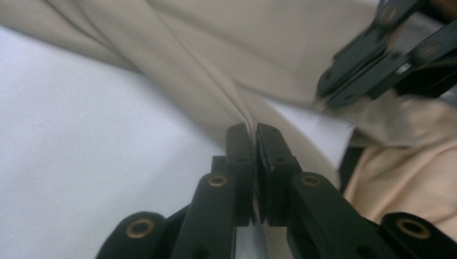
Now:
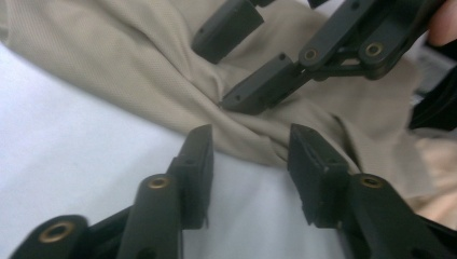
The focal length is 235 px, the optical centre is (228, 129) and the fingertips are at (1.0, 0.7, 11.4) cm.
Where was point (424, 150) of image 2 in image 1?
[409, 110]
